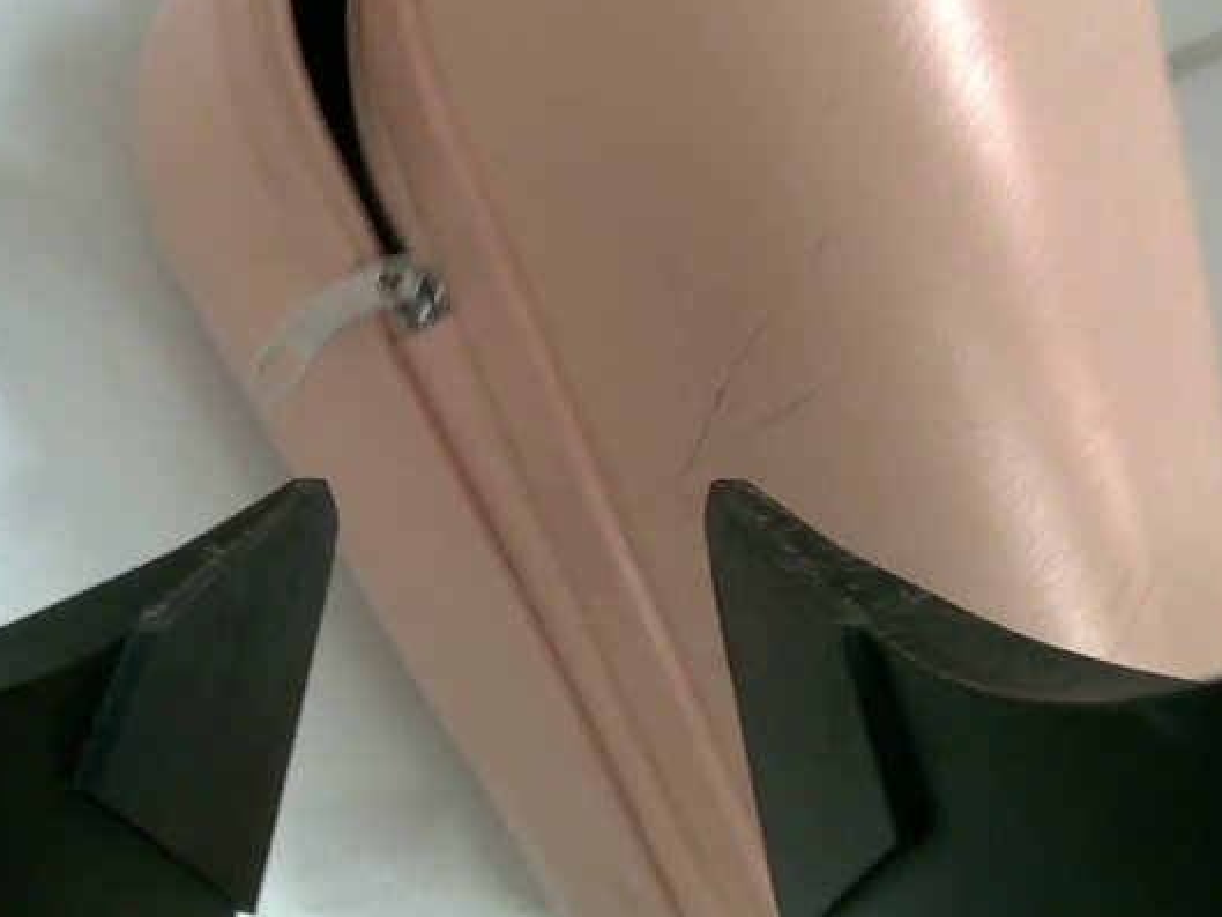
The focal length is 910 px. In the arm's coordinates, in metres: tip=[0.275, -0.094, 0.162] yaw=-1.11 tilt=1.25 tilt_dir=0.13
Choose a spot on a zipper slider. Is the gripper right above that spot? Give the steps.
Zipper slider: pixel (416, 301)
Going straight down, the gripper lands at: (149, 543)
Gap right in the picture ≈ 0.006 m
Gap up in the picture ≈ 0.044 m
Picture right, in the arm's axes = (cos(yaw), sin(yaw)) = (cos(-1.11), sin(-1.11)) = (0.445, -0.896)
Picture up, in the arm's axes = (-sin(yaw), cos(yaw)) = (0.896, 0.445)
Move = gap right * picture right + gap up * picture up = 0.006 * (0.445, -0.896) + 0.044 * (0.896, 0.445) = (0.042, 0.014) m
Target = tip + move = (0.275, -0.094) + (0.042, 0.014) = (0.317, -0.080) m
Distance to move = sqrt(0.042^2 + 0.014^2) = 0.044 m
Lined up (within 0.02 m)? 0.044 >= 0.02, so no
